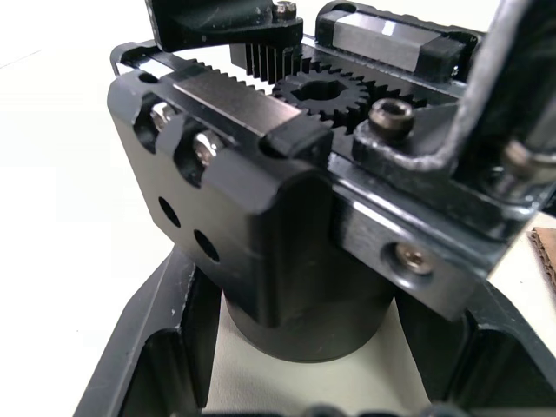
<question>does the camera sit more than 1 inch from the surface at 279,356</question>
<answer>yes</answer>
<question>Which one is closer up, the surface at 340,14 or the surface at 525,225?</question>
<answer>surface at 525,225</answer>
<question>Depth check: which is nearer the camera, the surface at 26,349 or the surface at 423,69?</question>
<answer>surface at 423,69</answer>
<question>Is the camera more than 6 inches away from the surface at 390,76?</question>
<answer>no</answer>
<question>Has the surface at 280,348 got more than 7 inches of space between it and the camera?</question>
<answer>no</answer>
